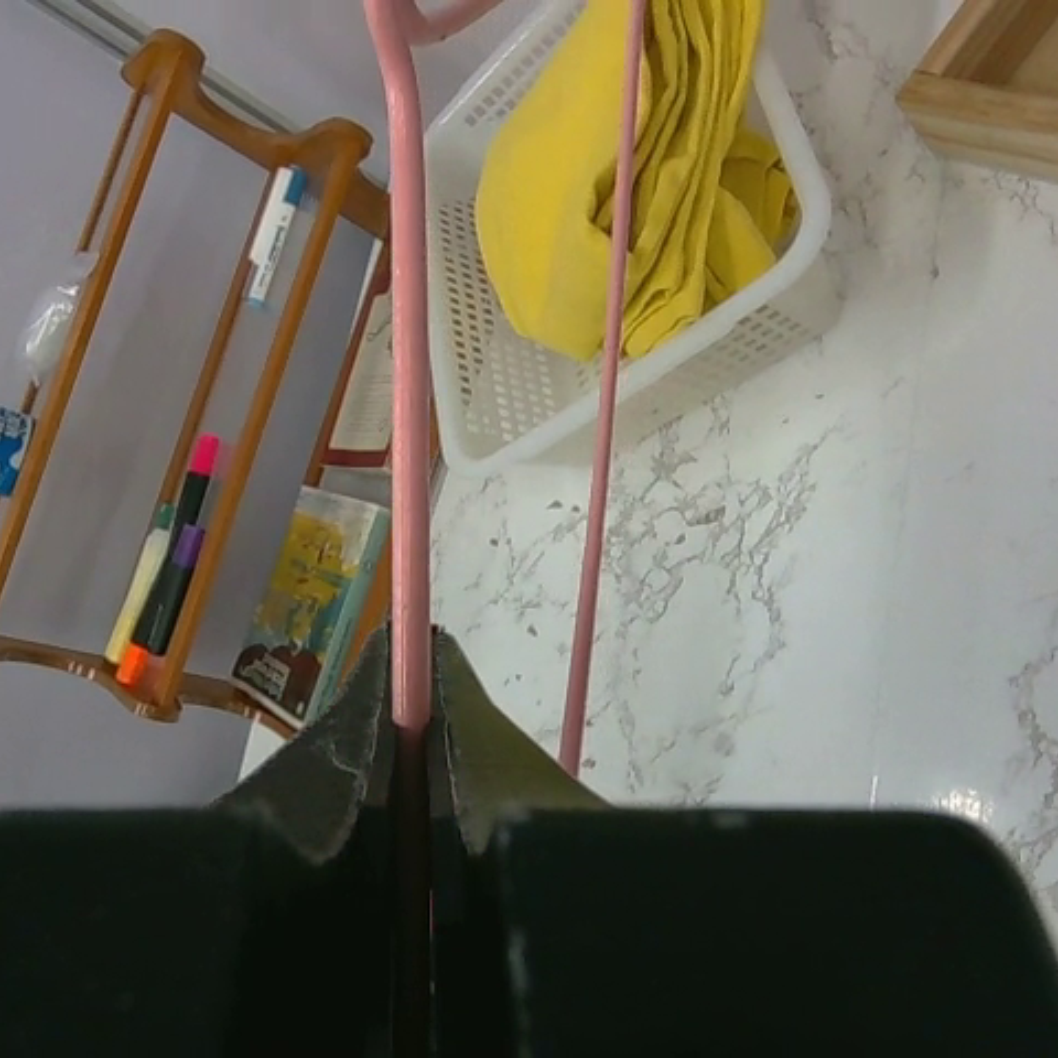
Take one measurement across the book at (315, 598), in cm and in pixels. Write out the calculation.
Actual size ≈ 19.7 cm
Edge pixels: (272, 711), (353, 499)
Size in pixels = sqrt((353 - 272)^2 + (711 - 499)^2) = 227 px
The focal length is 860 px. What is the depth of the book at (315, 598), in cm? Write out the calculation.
Distance from the camera = focal length * actual size / size in pixels = 860 * 19.7 / 227 = 74.6 cm
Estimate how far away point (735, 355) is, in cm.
48.5
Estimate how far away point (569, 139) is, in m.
0.538
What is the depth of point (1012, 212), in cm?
43.4
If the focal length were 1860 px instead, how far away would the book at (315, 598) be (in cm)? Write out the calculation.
Distance from the camera = focal length * actual size / size in pixels = 1860 * 19.7 / 227 = 161.4 cm
